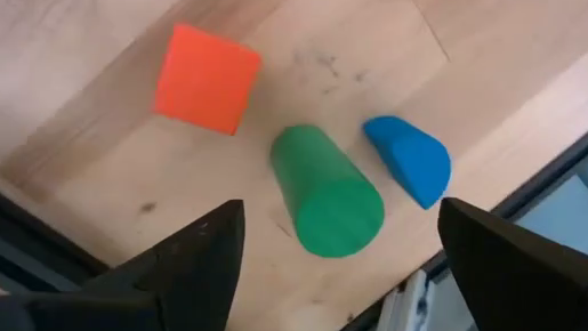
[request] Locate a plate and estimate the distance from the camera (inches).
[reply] This photo doesn't show any plate.
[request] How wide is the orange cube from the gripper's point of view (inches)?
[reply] 1.2in
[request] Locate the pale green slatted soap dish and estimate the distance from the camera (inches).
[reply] I don't see any pale green slatted soap dish in this image.
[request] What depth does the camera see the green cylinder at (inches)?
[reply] 4.7in
